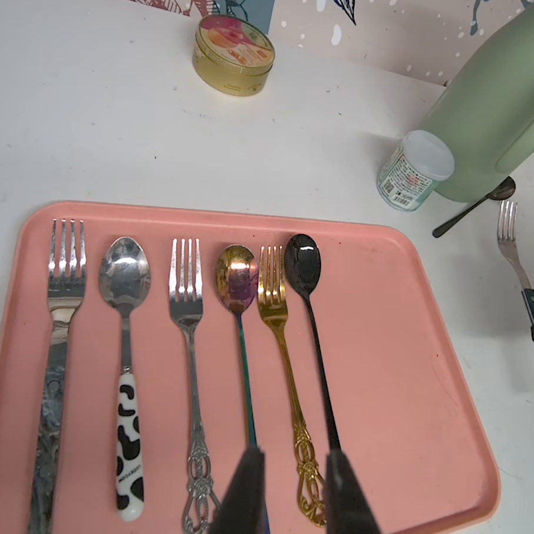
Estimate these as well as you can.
Which direction, right or left as seen by the camera, moves the small white-lidded jar at (421, 164) horizontally farther from the gold fork at (272, 291)? -> Right.
Which way should the wrist shift in the image, right or left, to go from hovering above the small white-lidded jar at (421, 164) to hovering above the gold fork at (272, 291)? -> Left.
